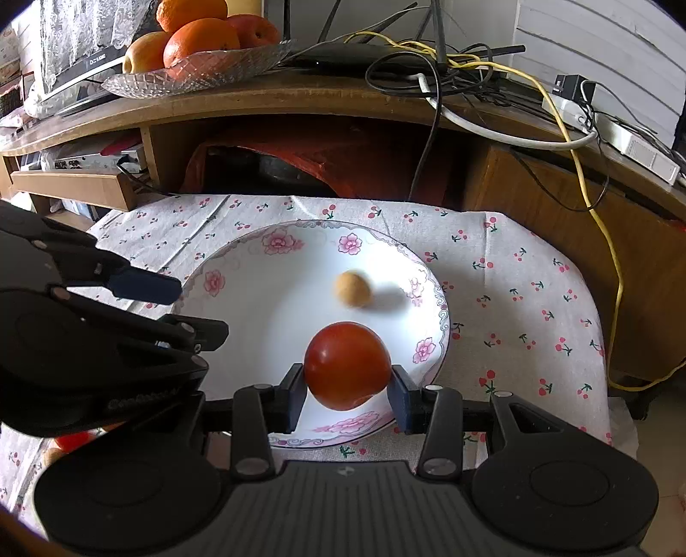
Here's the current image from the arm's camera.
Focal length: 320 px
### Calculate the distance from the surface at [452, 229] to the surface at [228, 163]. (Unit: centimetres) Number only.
30.3

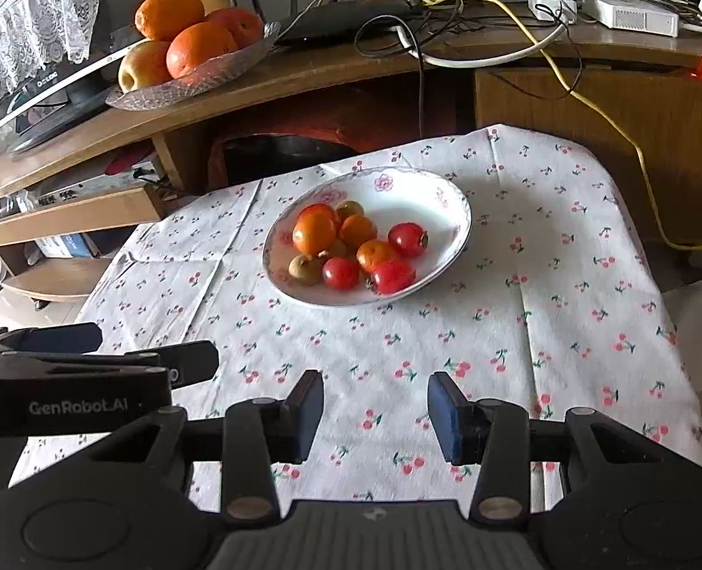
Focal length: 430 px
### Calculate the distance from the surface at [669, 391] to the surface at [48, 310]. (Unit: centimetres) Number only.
126.2

